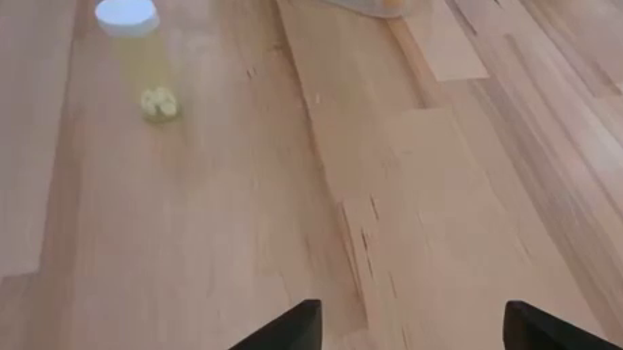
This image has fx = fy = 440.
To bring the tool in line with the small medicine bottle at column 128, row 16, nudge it left.
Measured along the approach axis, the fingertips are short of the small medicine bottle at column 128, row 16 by 13.8 cm.
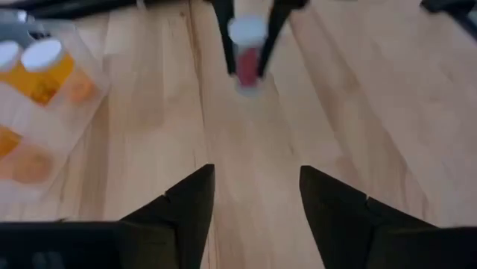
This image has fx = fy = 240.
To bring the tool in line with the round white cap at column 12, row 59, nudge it left.
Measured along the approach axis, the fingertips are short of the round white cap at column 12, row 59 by 18.3 cm.
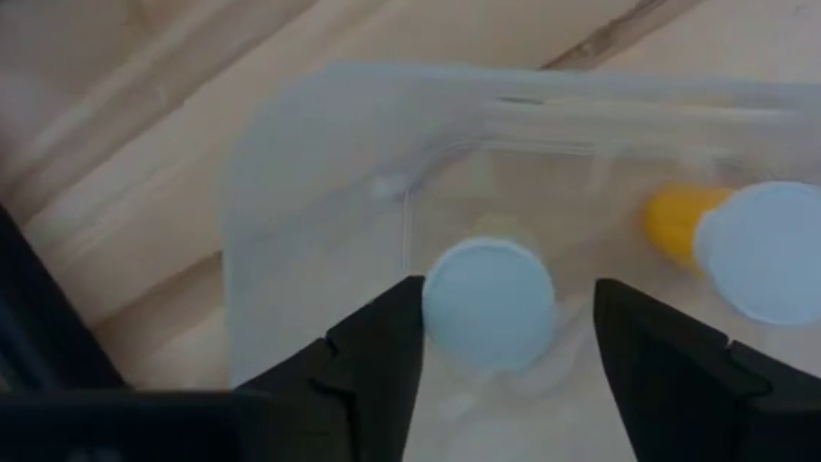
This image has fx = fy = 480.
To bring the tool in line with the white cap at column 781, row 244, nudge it right.
